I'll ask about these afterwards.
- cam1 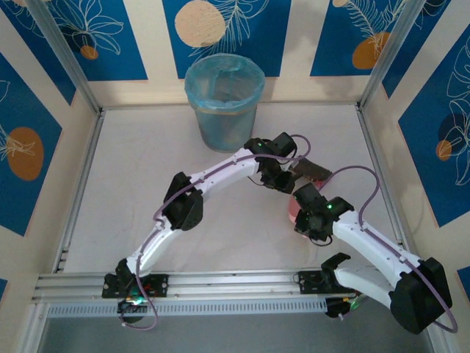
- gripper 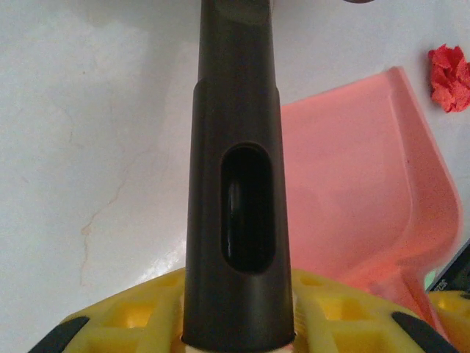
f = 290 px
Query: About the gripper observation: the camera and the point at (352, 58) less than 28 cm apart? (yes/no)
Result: yes
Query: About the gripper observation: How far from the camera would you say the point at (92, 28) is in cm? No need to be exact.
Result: Close to 12 cm.
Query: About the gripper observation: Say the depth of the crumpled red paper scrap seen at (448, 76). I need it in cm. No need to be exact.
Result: Estimated at 20 cm.
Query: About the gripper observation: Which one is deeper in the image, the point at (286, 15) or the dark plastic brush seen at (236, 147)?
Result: the point at (286, 15)
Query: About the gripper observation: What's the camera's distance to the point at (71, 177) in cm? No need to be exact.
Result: Somewhere near 13 cm.
